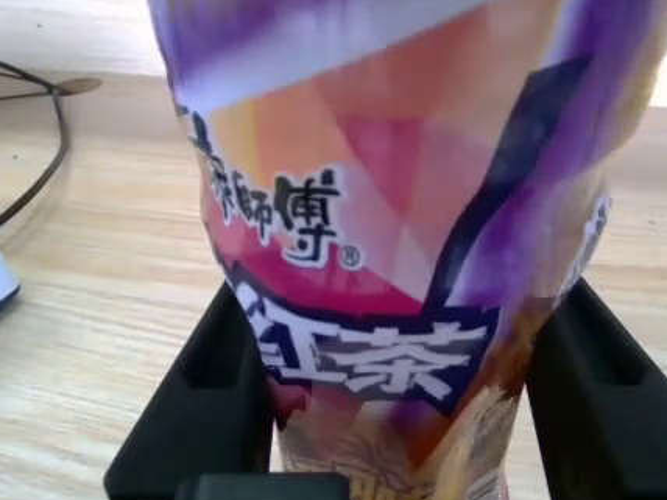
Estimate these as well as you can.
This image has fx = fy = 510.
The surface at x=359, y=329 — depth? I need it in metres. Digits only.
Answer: 0.068
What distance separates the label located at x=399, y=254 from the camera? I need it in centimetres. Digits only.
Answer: 6.0
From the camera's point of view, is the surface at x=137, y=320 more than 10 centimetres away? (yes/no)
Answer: Yes
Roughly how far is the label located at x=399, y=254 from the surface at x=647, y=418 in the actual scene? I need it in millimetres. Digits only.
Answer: 45
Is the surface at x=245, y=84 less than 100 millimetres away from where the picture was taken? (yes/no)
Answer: Yes
